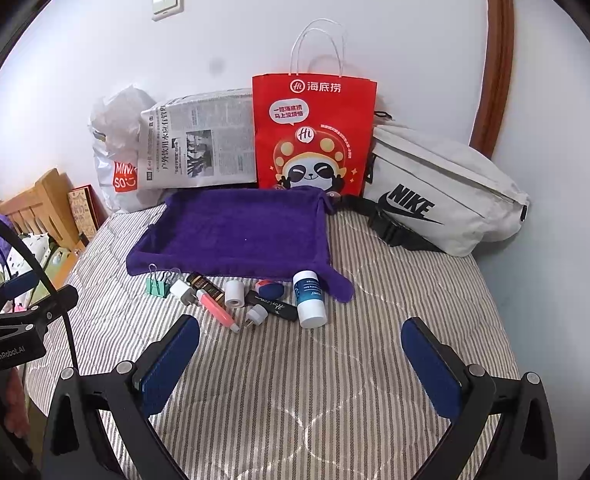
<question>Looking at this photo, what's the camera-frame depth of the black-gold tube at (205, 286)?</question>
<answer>34.4 centimetres</answer>
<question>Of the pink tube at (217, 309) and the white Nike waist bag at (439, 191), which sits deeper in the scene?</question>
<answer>the white Nike waist bag</answer>
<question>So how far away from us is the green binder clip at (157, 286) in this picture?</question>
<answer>33.6 centimetres</answer>
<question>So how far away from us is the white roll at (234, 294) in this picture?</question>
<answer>31.8 centimetres</answer>
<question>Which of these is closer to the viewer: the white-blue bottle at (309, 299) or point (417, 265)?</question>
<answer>the white-blue bottle at (309, 299)</answer>
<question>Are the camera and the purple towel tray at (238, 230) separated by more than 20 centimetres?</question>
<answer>yes</answer>
